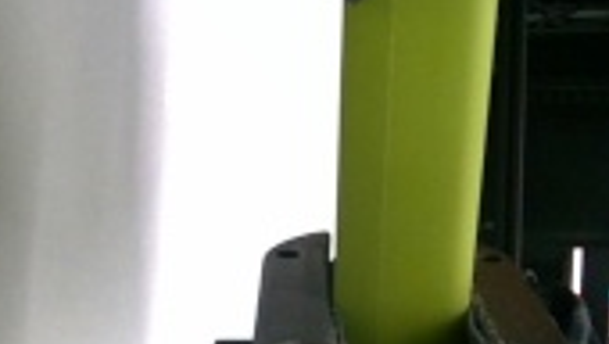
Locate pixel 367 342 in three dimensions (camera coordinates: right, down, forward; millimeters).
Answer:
(7, 19, 83)

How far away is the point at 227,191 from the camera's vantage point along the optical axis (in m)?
0.262

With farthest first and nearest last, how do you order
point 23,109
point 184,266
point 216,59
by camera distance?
point 216,59
point 184,266
point 23,109

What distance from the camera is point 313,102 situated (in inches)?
14.59

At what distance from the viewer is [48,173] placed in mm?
164

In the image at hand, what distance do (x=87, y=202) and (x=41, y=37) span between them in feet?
0.125

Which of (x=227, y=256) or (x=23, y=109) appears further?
(x=227, y=256)

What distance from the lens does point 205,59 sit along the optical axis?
0.811 ft

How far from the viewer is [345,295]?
83 mm

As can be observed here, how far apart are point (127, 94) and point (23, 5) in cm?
4.5

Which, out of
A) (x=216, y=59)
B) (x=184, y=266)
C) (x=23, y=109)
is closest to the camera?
(x=23, y=109)

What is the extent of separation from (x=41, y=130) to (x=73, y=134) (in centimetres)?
1.2

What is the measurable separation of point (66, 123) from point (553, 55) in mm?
1400

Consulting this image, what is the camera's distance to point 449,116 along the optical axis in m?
0.078

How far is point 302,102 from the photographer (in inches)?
13.89

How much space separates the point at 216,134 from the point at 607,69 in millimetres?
1330

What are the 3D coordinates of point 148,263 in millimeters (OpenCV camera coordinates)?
(-42, 25, 207)

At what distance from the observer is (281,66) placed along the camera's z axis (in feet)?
1.055

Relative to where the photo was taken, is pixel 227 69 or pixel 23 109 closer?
pixel 23 109

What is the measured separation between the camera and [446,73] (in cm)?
7.7

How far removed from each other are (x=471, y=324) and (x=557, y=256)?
131.4 cm

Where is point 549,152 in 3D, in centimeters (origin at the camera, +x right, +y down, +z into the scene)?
(43.7, -3.3, 139.7)
